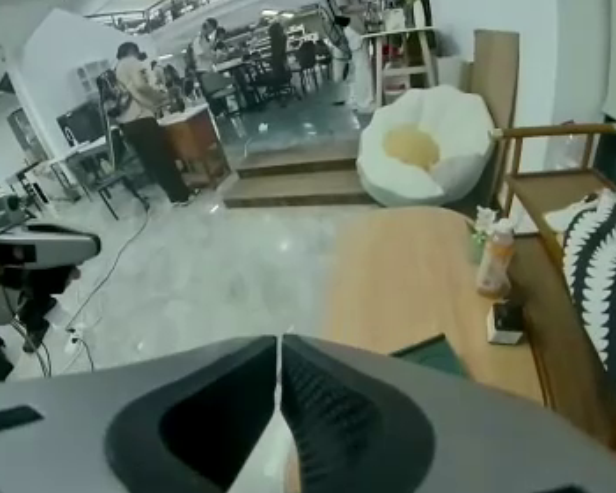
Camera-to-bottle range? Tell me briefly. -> About 55.3 centimetres from the camera.
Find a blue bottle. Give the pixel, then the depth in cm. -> I'd need a view that shows the blue bottle, and this one doesn't.
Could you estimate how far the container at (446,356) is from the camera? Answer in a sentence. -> Its depth is about 49.6 centimetres.
